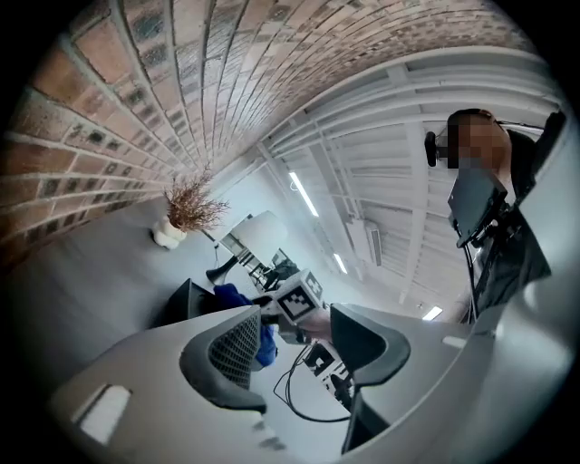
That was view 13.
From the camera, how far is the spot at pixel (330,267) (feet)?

16.7 feet

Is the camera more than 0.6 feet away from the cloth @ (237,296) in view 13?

Yes

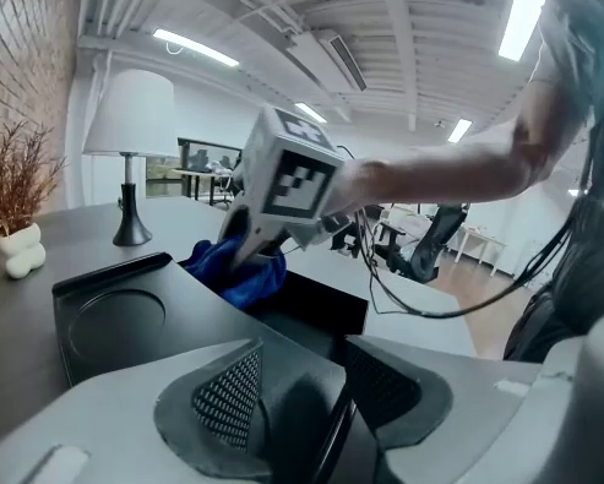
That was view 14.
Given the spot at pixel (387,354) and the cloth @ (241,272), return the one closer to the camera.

The spot at pixel (387,354)

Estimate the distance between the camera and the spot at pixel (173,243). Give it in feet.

1.3 feet

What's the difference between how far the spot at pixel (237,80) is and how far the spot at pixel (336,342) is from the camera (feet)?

7.8 feet

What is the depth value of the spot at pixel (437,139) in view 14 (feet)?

11.2 feet

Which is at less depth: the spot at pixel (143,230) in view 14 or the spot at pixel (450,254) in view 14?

The spot at pixel (143,230) in view 14

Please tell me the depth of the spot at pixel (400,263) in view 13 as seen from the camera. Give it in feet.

9.3 feet

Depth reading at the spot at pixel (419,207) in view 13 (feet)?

4.9 feet

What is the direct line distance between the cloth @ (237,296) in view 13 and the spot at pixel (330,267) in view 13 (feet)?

17.0 feet

